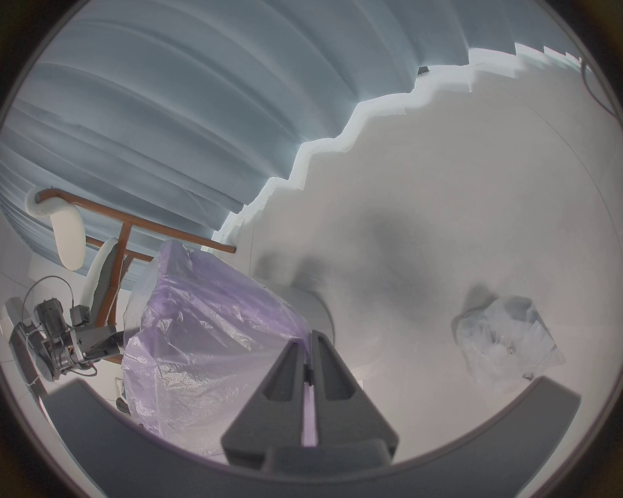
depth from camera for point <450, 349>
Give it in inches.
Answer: 5.5
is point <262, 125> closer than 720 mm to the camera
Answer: yes
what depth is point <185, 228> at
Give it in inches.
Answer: 26.1
